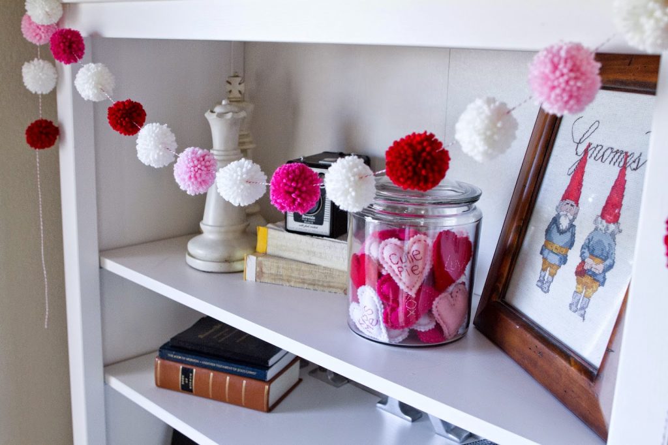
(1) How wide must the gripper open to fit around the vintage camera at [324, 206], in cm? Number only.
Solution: 8.7
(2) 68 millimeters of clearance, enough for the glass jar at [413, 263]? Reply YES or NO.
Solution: NO
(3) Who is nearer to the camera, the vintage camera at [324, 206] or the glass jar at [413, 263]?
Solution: glass jar
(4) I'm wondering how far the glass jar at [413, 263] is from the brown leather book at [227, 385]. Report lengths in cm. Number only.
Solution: 41.6
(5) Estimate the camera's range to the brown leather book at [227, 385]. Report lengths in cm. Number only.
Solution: 147.0
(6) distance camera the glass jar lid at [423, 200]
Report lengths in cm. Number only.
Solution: 120.6
